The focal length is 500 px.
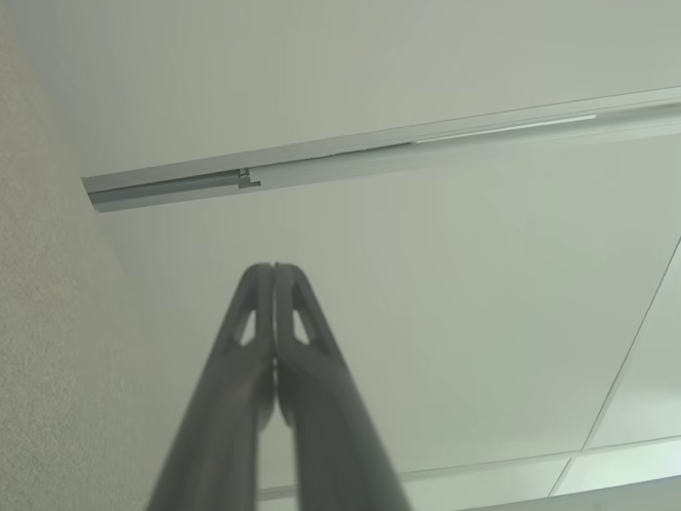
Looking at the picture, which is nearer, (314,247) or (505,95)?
(505,95)

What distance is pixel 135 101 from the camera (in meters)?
0.642

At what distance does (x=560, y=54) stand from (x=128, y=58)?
569mm

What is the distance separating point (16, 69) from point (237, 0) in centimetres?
35.4

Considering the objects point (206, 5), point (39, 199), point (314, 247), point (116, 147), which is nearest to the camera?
point (39, 199)

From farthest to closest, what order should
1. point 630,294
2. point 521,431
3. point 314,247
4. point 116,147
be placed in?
point 521,431 → point 630,294 → point 314,247 → point 116,147

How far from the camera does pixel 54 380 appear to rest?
286 millimetres

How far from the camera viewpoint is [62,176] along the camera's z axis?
0.346 metres

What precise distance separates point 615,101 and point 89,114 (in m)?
0.731

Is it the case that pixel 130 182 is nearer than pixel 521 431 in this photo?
Yes

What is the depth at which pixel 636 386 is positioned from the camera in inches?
46.65

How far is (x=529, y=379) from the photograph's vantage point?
1141mm

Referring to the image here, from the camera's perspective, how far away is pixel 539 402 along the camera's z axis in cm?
120.1

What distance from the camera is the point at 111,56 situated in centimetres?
59.7

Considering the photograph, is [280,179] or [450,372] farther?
[450,372]

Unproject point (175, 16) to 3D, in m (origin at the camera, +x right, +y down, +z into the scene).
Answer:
(-0.200, -0.291, 0.586)

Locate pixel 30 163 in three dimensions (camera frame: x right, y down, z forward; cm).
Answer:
(-19.6, -5.8, 29.6)

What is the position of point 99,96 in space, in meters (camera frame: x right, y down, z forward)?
(-0.317, -0.210, 0.627)

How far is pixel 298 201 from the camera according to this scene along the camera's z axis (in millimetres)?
798

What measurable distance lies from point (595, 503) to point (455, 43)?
131.0 cm

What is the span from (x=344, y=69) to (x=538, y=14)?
25.2 centimetres

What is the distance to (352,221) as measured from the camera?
836mm

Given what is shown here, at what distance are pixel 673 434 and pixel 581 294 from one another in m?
0.653
